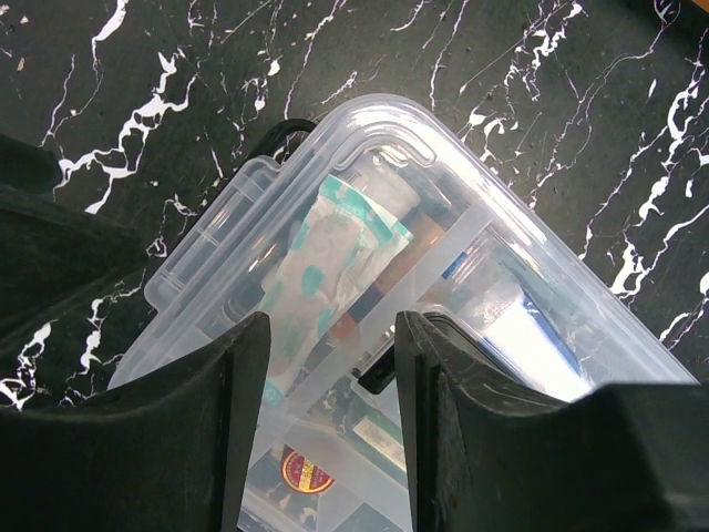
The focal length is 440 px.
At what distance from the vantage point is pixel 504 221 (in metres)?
0.147

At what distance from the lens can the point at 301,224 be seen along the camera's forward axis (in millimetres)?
146

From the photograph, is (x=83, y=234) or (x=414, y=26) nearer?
(x=83, y=234)

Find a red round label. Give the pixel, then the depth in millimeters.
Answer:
(301, 471), 173 millimeters

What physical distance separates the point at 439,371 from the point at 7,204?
0.325 feet

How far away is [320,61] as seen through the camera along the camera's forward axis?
0.833 ft

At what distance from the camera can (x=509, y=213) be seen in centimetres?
14.7

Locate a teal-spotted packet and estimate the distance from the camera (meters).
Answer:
(334, 255), 0.149 meters

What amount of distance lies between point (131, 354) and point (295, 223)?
82 millimetres

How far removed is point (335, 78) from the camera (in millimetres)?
256

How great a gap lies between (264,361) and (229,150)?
0.173 m

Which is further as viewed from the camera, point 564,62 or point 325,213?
point 564,62

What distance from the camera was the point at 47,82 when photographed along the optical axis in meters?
0.254

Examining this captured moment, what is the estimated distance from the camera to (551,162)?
0.888ft

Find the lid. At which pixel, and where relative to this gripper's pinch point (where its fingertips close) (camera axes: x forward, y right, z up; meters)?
[465, 222], offset (-0.003, 0.045, 0.033)

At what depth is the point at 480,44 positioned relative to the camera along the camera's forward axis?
0.831ft

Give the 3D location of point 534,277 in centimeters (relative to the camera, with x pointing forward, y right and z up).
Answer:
(15.2, 6.3, -0.3)

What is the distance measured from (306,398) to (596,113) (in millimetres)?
242

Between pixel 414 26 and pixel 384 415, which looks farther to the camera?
pixel 414 26

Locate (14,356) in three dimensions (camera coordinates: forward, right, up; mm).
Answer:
(297, -234, -59)
